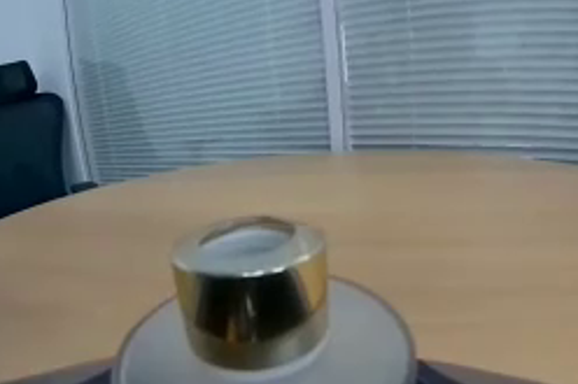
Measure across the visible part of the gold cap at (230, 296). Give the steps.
True size ≈ 3.0 cm
Opposite edges: (177, 303), (327, 284)
Size in pixels = √((327 − 177)² + (303 − 284)²) = 151 px
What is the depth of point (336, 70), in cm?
78.3
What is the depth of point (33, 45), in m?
1.32
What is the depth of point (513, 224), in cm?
29.5
